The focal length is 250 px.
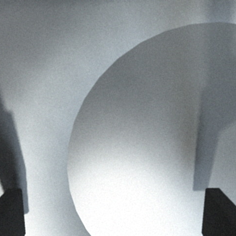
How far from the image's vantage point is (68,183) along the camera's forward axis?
11.0 centimetres

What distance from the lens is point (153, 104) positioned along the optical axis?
0.341ft

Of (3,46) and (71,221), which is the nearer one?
(3,46)

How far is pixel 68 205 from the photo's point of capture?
0.111 m

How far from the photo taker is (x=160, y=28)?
0.097 meters

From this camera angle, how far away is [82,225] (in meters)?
0.114

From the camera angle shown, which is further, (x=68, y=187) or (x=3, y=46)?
(x=68, y=187)

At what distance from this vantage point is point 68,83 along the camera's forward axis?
0.098 m

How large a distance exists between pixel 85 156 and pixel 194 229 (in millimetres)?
63

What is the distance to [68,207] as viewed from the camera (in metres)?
0.112

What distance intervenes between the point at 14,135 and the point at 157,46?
0.067 metres

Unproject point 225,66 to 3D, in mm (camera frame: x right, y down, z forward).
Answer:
(44, -21, 101)

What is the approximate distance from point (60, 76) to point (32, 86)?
1.1 centimetres

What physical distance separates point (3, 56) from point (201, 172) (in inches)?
3.73

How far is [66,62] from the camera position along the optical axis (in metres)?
0.094

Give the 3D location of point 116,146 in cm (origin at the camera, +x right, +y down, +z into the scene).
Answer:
(-0.1, 1.2, 10.7)
